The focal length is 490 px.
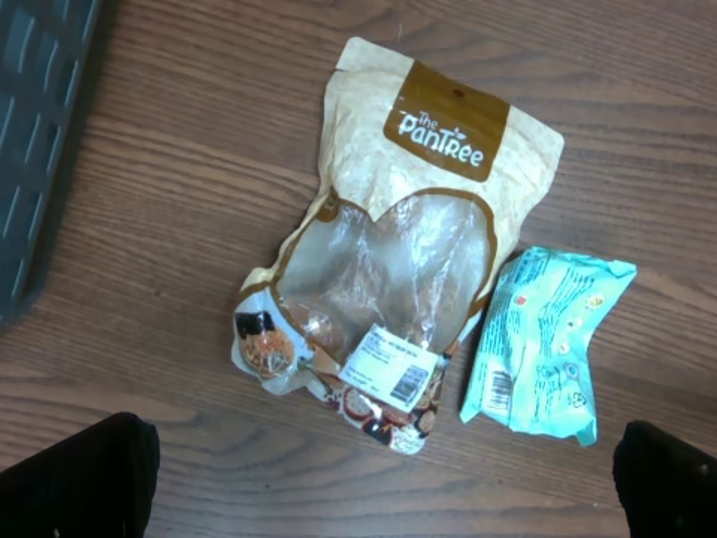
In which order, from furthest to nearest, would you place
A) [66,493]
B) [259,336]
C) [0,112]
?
[259,336] → [0,112] → [66,493]

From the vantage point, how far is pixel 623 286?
28.1cm

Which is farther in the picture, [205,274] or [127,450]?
[205,274]

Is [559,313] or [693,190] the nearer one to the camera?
[559,313]

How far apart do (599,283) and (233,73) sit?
26.0cm

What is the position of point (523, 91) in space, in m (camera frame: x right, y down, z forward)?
(0.110, -0.118, 0.318)

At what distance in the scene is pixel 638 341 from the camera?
0.317m

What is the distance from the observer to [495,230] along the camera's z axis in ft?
0.968

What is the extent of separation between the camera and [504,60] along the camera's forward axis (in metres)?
0.318

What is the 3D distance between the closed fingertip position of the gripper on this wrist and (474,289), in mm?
213

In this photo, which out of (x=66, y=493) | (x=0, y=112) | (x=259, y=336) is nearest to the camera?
(x=66, y=493)

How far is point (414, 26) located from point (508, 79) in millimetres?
72

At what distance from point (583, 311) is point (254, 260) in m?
0.205

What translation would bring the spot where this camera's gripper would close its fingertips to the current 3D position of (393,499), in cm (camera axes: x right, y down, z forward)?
(1.9, 11.4, 21.4)

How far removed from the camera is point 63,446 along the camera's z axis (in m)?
0.079

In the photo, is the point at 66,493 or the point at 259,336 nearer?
the point at 66,493

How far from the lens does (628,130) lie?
320mm

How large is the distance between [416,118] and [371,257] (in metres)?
0.088

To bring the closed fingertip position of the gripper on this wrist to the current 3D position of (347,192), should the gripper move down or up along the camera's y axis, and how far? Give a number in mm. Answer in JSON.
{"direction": "up", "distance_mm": 77}

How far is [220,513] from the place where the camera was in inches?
12.03

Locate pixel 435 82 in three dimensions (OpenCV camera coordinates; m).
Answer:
(0.048, -0.116, 0.302)

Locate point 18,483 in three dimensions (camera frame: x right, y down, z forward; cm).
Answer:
(-4.6, 2.9, 6.8)

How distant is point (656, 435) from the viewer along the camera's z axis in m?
0.082

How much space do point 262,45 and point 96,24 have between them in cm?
9.2

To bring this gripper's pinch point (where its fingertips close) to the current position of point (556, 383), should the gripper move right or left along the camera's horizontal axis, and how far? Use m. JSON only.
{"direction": "right", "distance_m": 0.113}

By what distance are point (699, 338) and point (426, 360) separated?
198mm

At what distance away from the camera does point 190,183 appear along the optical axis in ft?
1.014
